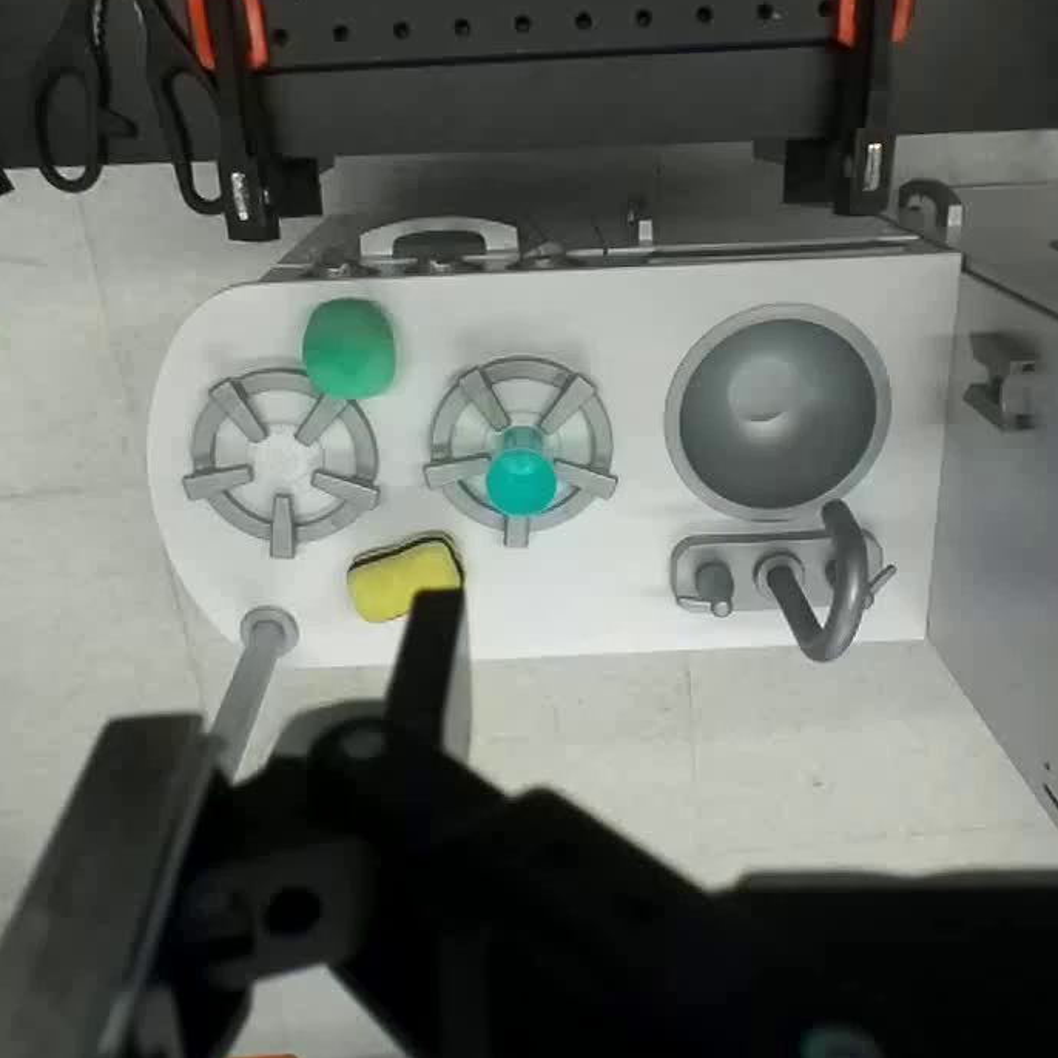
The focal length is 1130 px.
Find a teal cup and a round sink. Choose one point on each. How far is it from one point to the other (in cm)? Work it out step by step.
Teal cup: pixel (522, 480), depth ≈ 78.0 cm
Round sink: pixel (770, 417), depth ≈ 81.8 cm
Gap in the image plane ≈ 18.4 cm
Depth gap = 81.8 − 78.0 = 3.8 cm
Total distance = √(gap in the image plane² + depth gap²) = √(18.4² + 3.8²) = 18.8 cm
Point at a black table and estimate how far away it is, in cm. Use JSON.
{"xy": [580, 101], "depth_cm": 51.4}
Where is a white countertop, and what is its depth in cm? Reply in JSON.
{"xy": [617, 603], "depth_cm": 87.0}
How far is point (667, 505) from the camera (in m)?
0.84
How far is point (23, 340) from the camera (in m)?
1.24
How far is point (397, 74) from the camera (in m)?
0.51
